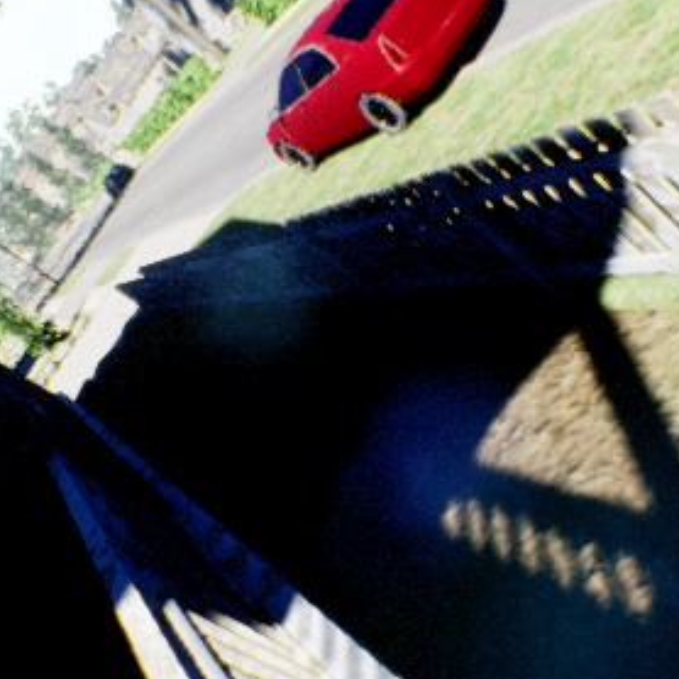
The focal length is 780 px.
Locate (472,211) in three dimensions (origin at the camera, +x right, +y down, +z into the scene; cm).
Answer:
(85, -80, 498)

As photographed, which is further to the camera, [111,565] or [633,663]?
[633,663]

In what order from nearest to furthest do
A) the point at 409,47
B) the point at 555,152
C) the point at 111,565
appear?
1. the point at 111,565
2. the point at 555,152
3. the point at 409,47

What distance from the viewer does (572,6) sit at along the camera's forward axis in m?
8.45

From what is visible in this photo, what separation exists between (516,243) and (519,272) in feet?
1.35

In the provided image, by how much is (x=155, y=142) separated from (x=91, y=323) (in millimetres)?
36443

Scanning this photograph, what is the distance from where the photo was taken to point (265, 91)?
25.2 metres

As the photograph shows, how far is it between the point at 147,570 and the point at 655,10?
6.03 m

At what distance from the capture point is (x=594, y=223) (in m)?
4.48

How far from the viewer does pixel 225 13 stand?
57.9 m

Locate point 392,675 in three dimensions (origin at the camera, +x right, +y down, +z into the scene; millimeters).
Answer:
(200, 1265, 2893)

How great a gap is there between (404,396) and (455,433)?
0.96 m

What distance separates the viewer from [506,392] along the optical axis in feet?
17.4

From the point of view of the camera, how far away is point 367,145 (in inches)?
445

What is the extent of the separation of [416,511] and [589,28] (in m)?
4.97

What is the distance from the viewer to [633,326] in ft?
15.3

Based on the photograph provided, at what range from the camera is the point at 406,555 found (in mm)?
5119

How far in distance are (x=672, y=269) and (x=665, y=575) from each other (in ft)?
5.90

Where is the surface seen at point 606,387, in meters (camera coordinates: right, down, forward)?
(1.56, 0.28, 4.54)

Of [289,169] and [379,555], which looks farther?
[289,169]

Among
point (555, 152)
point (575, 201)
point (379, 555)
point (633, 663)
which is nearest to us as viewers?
point (633, 663)

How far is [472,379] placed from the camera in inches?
225
